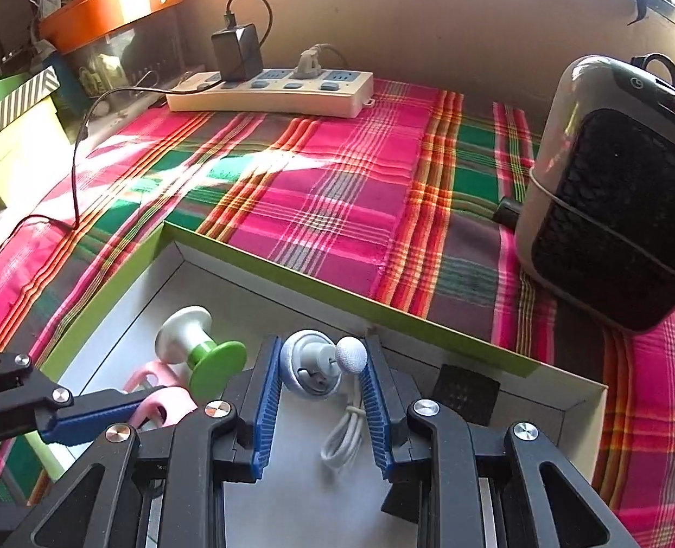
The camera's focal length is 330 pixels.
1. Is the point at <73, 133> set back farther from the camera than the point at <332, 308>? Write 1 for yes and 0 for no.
1
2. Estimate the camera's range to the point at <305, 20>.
approximately 37.5 cm
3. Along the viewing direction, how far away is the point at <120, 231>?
approximately 22.2 cm
